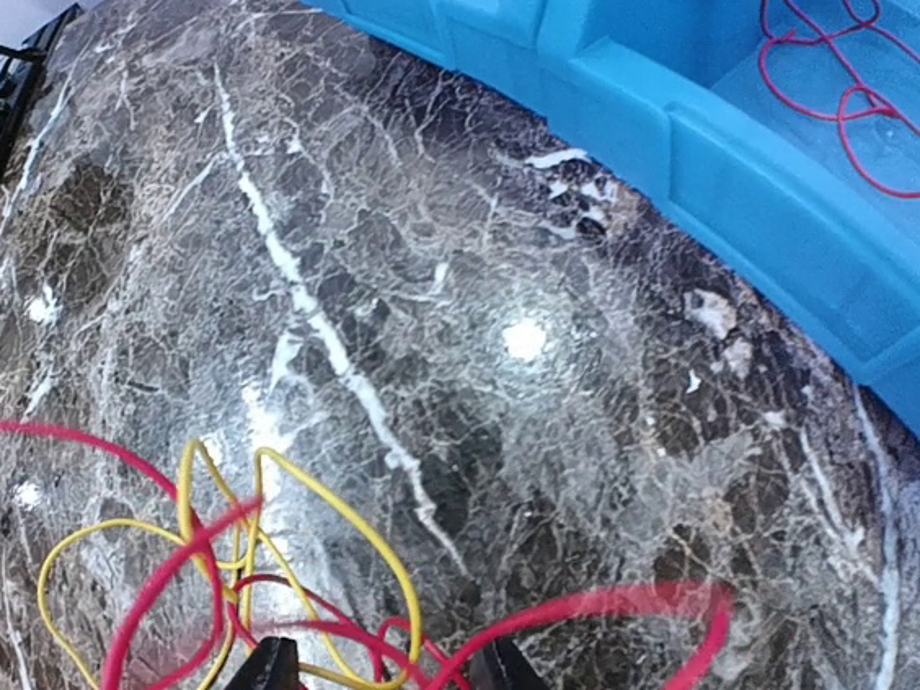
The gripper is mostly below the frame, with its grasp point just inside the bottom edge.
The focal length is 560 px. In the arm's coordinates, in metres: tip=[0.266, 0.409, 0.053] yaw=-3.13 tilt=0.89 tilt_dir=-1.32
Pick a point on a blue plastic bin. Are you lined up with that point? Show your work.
Blue plastic bin: at (643, 75)
Spot straight below the gripper: (431, 646)
Error right in the picture ≈ 0.068 m
Error up in the picture ≈ 0.117 m
Picture right, in the arm's axes = (cos(yaw), sin(yaw)) = (cos(-3.13), sin(-3.13)) = (-1.000, -0.012)
Picture up, in the arm's axes = (-sin(yaw), cos(yaw)) = (0.012, -1.000)
Move = error right × picture right + error up × picture up = 0.068 × (-1.000, -0.012) + 0.117 × (0.012, -1.000) = (-0.067, -0.118) m
Target = tip + move = (0.266, 0.409) + (-0.067, -0.118) = (0.199, 0.291) m
Distance to move = √((-0.067)² + (-0.118)²) = 0.136 m
Lined up (within 0.02 m)? 0.136 ≥ 0.02, so no
